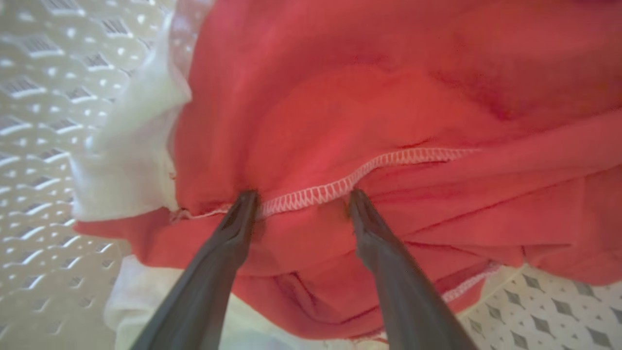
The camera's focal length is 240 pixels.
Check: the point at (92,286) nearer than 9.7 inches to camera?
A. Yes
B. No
A. Yes
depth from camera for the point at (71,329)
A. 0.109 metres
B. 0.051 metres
A. 0.109 metres
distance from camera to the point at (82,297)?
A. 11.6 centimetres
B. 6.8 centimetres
A. 11.6 centimetres
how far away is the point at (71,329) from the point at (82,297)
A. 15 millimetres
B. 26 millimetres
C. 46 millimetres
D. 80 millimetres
A. 15 millimetres
